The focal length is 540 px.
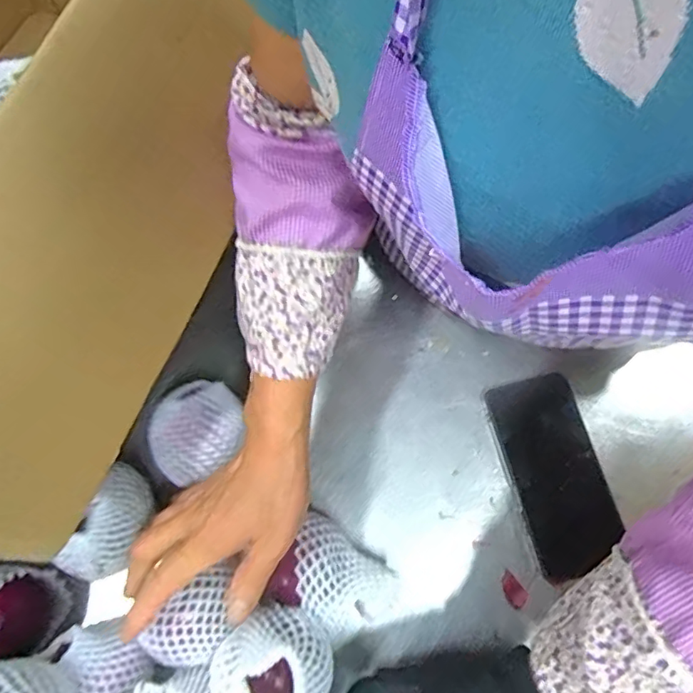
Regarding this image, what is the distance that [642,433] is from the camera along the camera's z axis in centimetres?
48.4

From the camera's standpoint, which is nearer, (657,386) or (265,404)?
(265,404)

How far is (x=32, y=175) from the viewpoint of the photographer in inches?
11.25

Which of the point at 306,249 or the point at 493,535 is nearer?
the point at 306,249

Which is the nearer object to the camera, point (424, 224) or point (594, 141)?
point (594, 141)

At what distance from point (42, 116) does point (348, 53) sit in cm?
17.0

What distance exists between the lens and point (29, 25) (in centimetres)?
63.5

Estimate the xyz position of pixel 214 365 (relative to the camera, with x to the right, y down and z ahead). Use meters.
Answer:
(-0.124, 0.018, 0.505)

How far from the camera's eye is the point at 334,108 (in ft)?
0.879

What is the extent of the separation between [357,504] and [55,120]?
36.3 cm

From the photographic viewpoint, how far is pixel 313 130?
328 millimetres

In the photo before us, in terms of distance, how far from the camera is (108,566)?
1.337 ft

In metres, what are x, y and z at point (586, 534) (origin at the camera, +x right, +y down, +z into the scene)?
(0.204, 0.159, 0.459)

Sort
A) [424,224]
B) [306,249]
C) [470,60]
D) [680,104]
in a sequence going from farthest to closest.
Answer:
[306,249] → [424,224] → [470,60] → [680,104]

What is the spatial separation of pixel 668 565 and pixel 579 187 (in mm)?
228

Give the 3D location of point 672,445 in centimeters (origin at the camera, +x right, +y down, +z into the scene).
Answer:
(28.9, 8.8, 47.8)

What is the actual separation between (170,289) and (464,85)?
23.2 centimetres

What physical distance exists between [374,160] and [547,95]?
9.6 cm

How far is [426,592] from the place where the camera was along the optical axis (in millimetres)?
446

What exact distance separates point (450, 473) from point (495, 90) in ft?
1.173

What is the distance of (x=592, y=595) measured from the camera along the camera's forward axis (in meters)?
0.337

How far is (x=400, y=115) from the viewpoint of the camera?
0.228 m

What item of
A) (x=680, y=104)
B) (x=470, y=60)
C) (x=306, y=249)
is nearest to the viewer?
(x=680, y=104)
